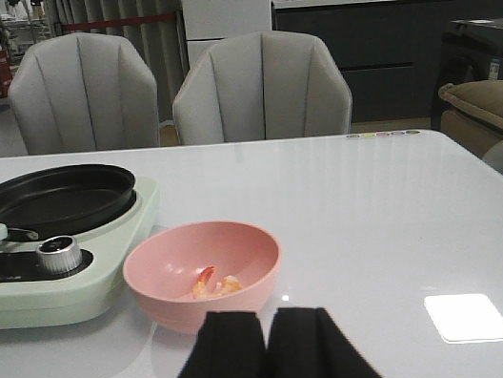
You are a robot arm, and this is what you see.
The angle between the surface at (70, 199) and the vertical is 89°.
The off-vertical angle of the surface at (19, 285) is 87°.
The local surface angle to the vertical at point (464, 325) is 89°.
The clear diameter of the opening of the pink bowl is 128 mm.
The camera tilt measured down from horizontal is 22°.
